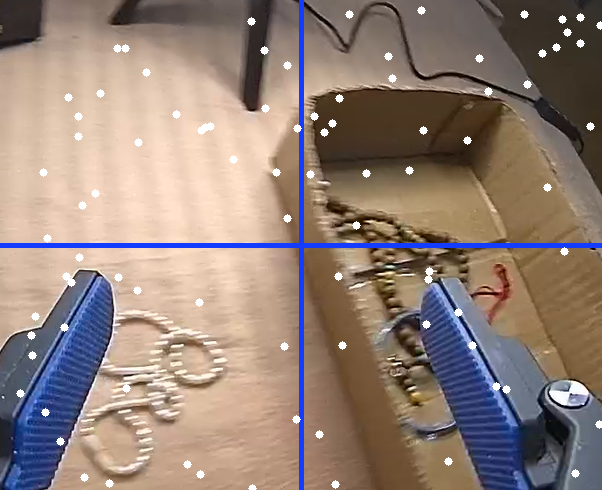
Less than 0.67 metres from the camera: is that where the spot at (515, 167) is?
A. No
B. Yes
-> B
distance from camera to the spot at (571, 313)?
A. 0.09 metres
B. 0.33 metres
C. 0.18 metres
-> B
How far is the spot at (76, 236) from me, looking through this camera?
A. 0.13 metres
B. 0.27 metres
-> B
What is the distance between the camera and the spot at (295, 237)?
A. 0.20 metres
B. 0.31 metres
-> B
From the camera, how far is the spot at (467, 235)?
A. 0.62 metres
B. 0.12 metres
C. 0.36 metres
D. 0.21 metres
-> C
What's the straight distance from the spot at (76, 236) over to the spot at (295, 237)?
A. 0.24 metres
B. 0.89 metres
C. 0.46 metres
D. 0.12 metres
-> D
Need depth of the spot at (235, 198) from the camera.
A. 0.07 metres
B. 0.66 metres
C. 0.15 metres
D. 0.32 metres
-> D
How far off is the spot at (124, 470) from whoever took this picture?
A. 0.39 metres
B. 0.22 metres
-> B
